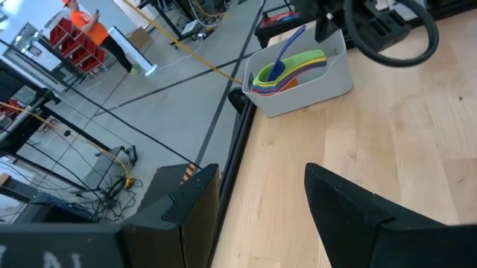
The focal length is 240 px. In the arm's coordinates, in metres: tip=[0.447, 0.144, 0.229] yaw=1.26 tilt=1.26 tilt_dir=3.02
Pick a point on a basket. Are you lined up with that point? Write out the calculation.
Basket: at (313, 82)
Where the gripper would land if it went straight down: below the picture
Gap right in the picture ≈ 0.039 m
Gap up in the picture ≈ 0.304 m
Picture right, in the arm's axes = (cos(yaw), sin(yaw)) = (cos(1.26), sin(1.26)) = (0.306, 0.952)
Picture up, in the arm's axes = (-sin(yaw), cos(yaw)) = (-0.952, 0.306)
Move = gap right × picture right + gap up × picture up = 0.039 × (0.306, 0.952) + 0.304 × (-0.952, 0.306) = (-0.277, 0.130) m
Goal = tip + move = (0.447, 0.144) + (-0.277, 0.130) = (0.170, 0.274) m
Length of the move = √((-0.277)² + 0.130²) = 0.306 m
Lined up (within 0.02 m)? 0.306 ≥ 0.02, so no
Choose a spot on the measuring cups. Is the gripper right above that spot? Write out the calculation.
Measuring cups: at (287, 71)
Where the gripper would land if it went straight down: below the picture
Gap right in the picture ≈ 0.005 m
Gap up in the picture ≈ 0.346 m
Picture right, in the arm's axes = (cos(yaw), sin(yaw)) = (cos(1.26), sin(1.26)) = (0.306, 0.952)
Picture up, in the arm's axes = (-sin(yaw), cos(yaw)) = (-0.952, 0.306)
Move = gap right × picture right + gap up × picture up = 0.005 × (0.306, 0.952) + 0.346 × (-0.952, 0.306) = (-0.328, 0.111) m
Goal = tip + move = (0.447, 0.144) + (-0.328, 0.111) = (0.119, 0.255) m
Length of the move = √((-0.328)² + 0.111²) = 0.346 m
Lined up (within 0.02 m)? 0.346 ≥ 0.02, so no
